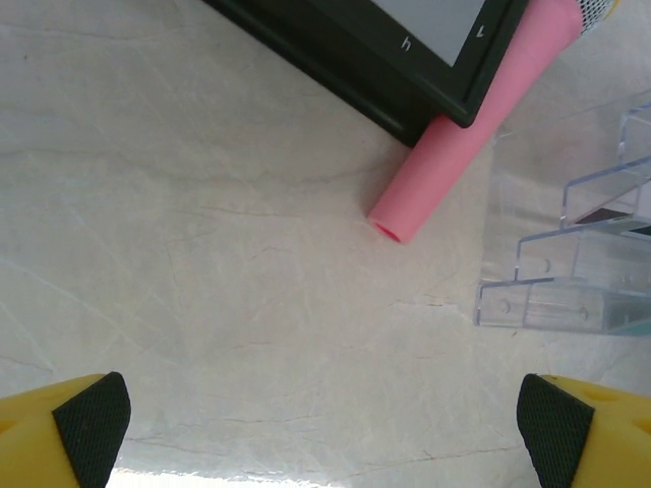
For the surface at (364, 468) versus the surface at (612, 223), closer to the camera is the surface at (612, 223).
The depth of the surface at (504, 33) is 164 millimetres.
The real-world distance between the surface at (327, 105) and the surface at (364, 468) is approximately 174 millimetres.
